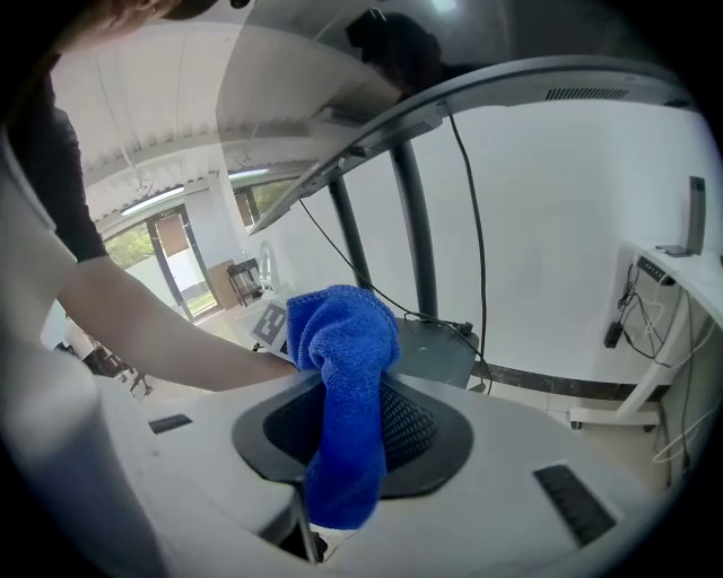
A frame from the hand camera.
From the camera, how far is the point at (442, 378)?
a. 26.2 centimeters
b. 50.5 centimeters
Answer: a
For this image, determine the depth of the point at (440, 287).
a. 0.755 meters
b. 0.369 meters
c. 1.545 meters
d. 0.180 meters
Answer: a
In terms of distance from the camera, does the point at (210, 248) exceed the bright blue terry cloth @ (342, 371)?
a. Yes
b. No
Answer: a
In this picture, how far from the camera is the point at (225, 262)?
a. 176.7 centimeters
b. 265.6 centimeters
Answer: b
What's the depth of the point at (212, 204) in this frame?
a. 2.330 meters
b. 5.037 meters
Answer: a
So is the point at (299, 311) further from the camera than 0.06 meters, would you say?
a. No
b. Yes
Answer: b
